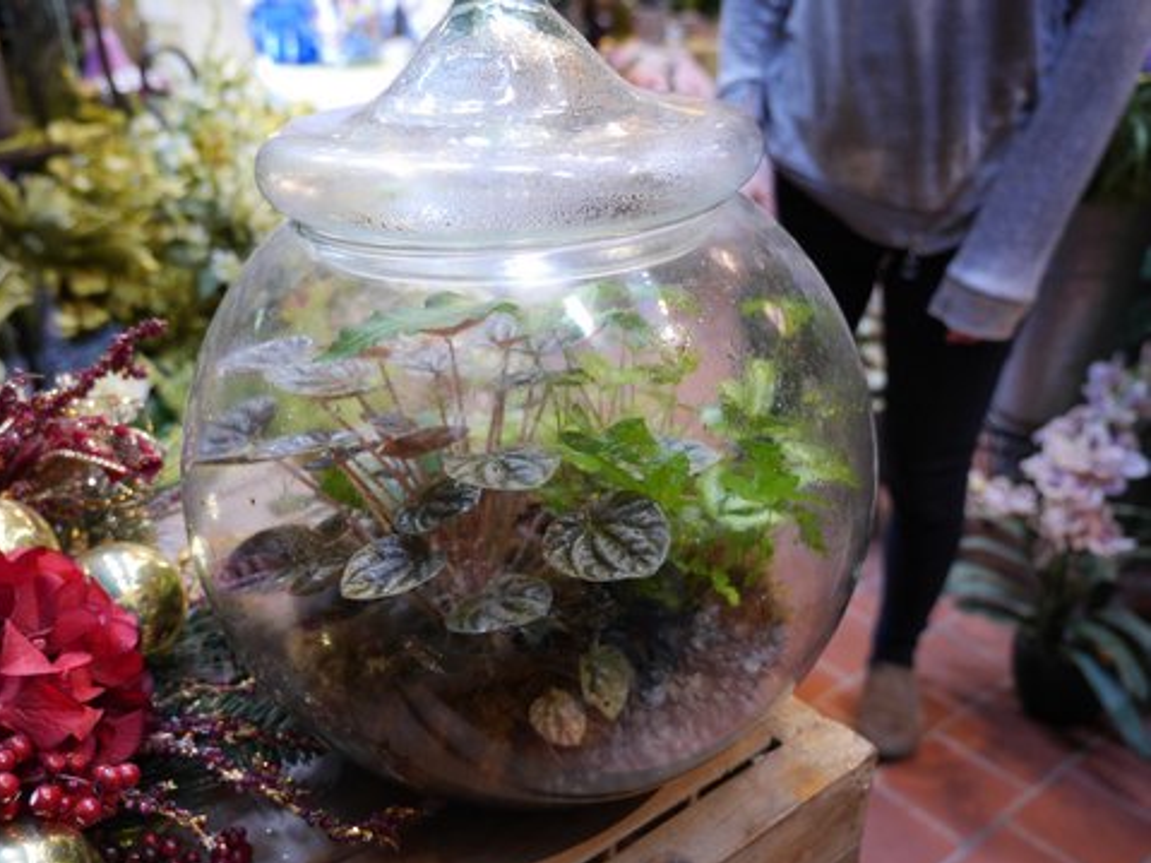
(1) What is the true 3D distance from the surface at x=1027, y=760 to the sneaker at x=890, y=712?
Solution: 18.4 cm
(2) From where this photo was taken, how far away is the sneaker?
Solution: 201.4 cm
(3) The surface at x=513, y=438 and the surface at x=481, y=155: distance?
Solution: 15.1 cm
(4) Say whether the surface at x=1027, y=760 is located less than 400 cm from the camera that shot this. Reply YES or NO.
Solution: YES
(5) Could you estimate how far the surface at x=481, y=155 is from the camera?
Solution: 89.8 cm
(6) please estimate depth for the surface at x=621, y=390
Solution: 92.1 cm
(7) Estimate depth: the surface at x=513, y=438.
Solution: 92.0 cm
